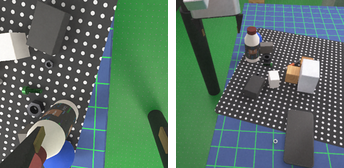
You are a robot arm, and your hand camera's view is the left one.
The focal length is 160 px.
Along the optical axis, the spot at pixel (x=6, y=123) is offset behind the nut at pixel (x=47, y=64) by 59 millimeters.
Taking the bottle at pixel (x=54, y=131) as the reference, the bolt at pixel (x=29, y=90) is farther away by 80 millimeters.
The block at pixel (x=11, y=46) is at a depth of 247 millimeters.
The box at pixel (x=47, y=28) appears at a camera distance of 238 millimeters.
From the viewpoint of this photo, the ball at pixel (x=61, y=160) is 274 millimeters away.
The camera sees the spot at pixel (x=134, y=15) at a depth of 787 millimeters.
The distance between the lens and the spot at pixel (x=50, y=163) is 274 millimeters.
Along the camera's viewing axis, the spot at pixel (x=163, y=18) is 761 millimeters out.
